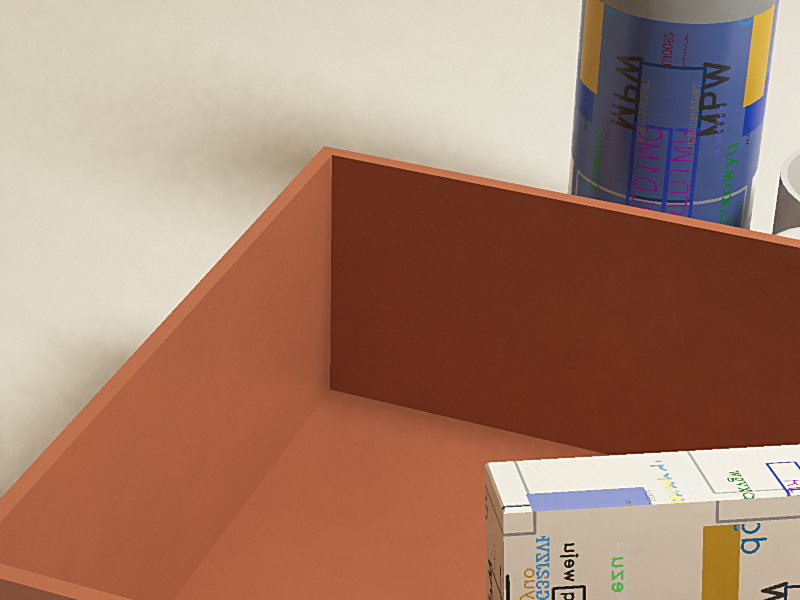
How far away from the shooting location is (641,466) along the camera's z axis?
64.9cm

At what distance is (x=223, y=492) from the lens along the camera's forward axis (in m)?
0.822

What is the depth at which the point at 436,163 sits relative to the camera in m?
1.115

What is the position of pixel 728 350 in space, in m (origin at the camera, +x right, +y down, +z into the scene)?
(0.133, 0.020, 0.837)

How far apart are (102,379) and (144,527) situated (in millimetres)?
186

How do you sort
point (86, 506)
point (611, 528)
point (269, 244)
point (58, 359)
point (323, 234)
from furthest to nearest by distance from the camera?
point (58, 359) → point (323, 234) → point (269, 244) → point (86, 506) → point (611, 528)

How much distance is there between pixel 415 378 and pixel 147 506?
0.601ft

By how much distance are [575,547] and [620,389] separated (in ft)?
0.812

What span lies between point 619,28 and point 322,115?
28.7cm

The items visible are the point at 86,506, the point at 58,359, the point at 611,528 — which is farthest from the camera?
the point at 58,359

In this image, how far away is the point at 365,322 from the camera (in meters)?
0.896

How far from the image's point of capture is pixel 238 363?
0.808 m

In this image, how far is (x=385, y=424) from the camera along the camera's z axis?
899 millimetres

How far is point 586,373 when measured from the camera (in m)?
0.867

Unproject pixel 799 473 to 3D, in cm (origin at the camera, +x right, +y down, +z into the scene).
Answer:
(12.3, 5.4, 64.0)

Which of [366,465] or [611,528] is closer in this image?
[611,528]

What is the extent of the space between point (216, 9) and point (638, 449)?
0.521 m

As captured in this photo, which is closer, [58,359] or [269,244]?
[269,244]

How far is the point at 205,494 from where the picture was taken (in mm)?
804

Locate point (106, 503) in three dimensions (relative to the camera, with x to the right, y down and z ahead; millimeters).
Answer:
(-101, 70, 716)

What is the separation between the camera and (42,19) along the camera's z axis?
4.149 ft

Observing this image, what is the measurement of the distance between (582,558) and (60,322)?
0.411m

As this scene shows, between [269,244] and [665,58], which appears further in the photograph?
[665,58]
